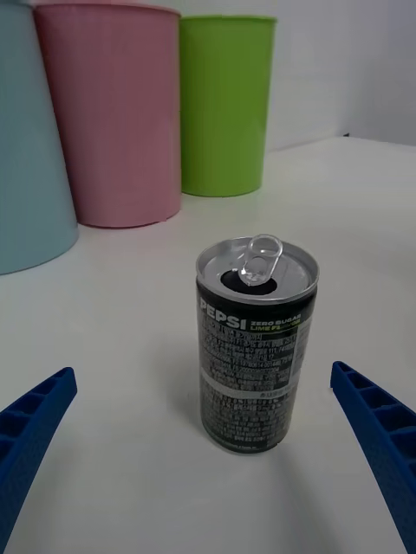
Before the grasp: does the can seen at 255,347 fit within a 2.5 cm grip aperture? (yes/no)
No.
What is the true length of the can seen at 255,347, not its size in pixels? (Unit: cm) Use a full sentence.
In real life, the can seen at 255,347 is about 11.3 cm long.
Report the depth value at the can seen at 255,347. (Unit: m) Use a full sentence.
The distance from the camera to the can seen at 255,347 is 0.138 m.
